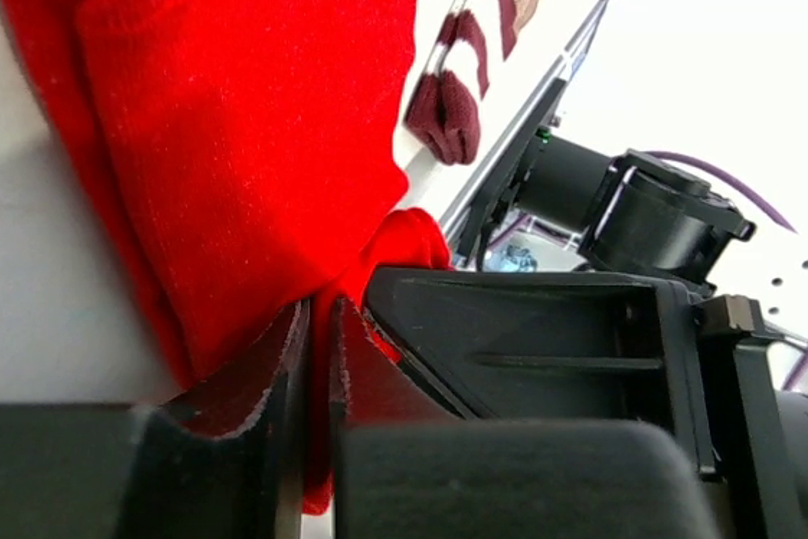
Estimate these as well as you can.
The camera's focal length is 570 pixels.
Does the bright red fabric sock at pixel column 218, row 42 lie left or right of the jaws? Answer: Left
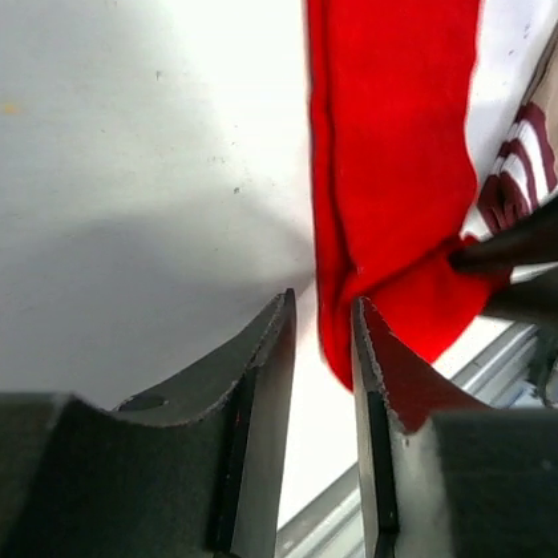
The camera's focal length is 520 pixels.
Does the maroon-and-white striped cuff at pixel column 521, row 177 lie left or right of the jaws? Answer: Right
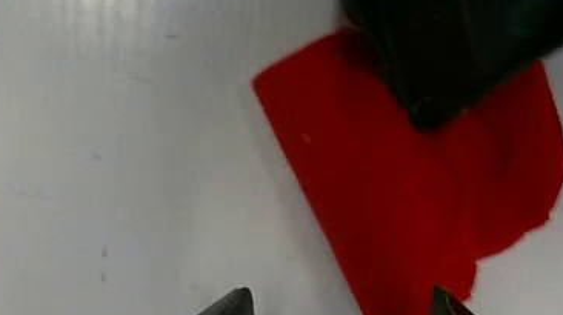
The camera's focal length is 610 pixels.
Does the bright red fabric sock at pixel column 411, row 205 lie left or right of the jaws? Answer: Right
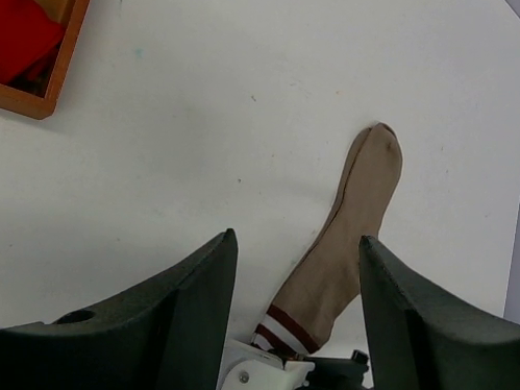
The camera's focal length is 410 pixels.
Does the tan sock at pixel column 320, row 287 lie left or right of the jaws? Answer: Right
